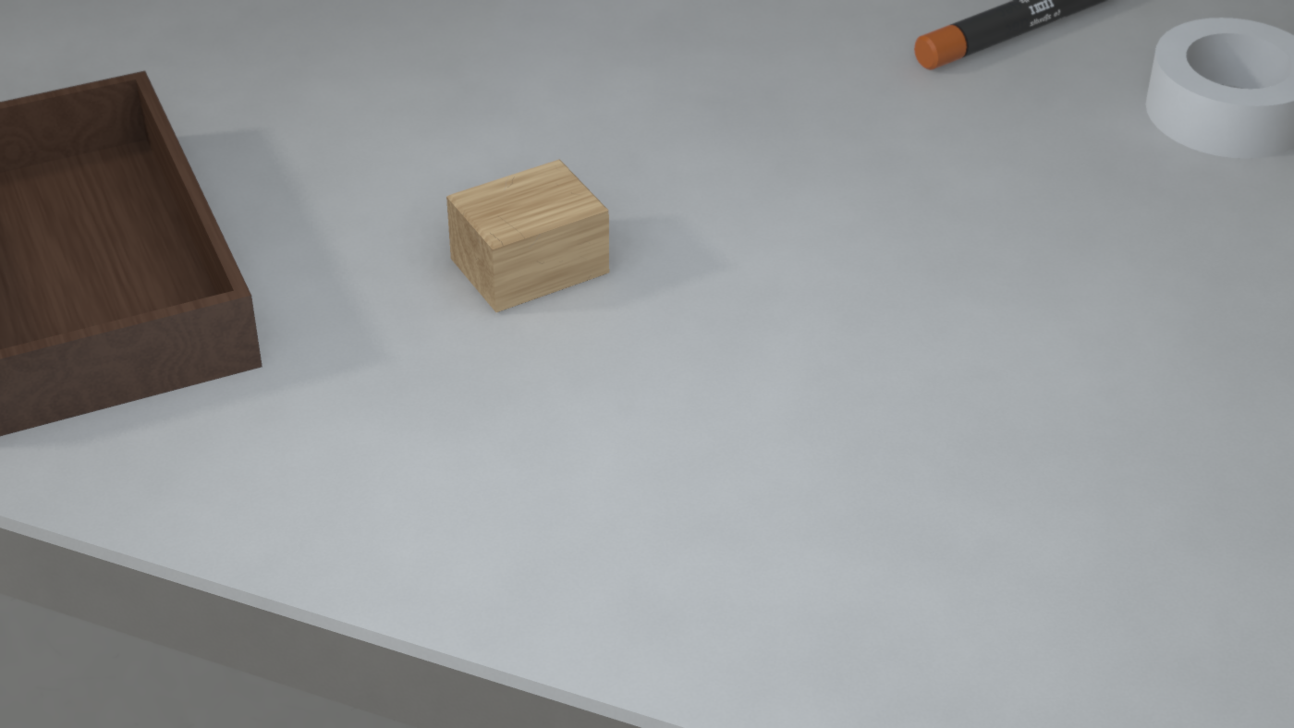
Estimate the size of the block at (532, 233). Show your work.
Physical size ≈ 4.8 cm
Endpoints: (452, 260), (608, 208)
Apparent size = √((608 − 452)² + (260 − 208)²) = 164 px
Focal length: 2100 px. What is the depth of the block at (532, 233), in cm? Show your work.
Distance from the camera = focal length × physical size ÷ apparent size = 2100 × 4.8 ÷ 164 = 61.5 cm
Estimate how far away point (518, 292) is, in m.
0.581
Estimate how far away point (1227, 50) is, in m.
0.664
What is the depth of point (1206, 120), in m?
0.637
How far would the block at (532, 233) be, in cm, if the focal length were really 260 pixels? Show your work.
Distance from the camera = focal length × physical size ÷ apparent size = 260 × 4.8 ÷ 164 = 7.6 cm
